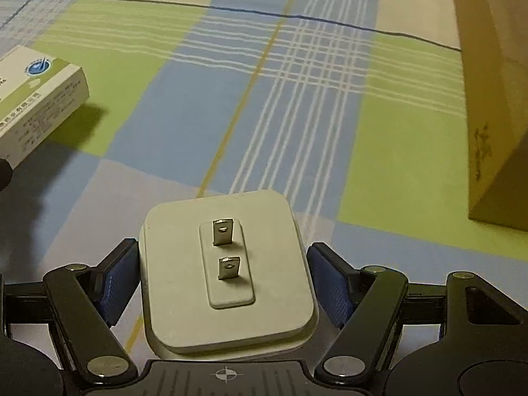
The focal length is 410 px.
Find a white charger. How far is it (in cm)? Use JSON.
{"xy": [227, 289], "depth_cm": 11.3}
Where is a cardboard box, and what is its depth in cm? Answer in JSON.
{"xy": [0, 114], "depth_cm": 21.0}
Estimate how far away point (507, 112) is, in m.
0.157
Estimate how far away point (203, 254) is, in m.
0.122
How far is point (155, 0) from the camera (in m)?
0.353
